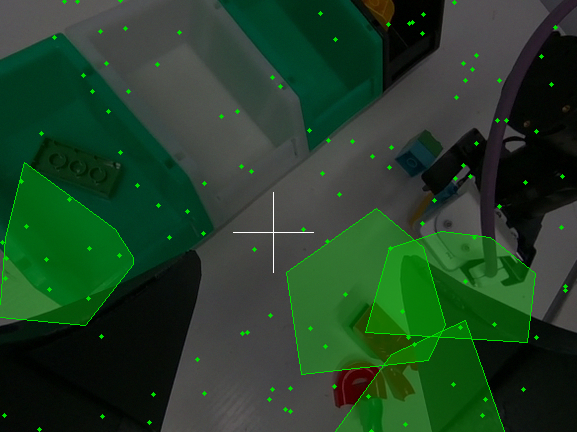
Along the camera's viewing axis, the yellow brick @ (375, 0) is 445mm out.
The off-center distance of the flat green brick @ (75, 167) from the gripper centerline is 199mm left.
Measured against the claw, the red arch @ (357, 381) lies right.
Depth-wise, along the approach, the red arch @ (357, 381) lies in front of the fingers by 34mm.
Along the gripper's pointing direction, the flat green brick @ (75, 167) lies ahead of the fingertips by 155mm.
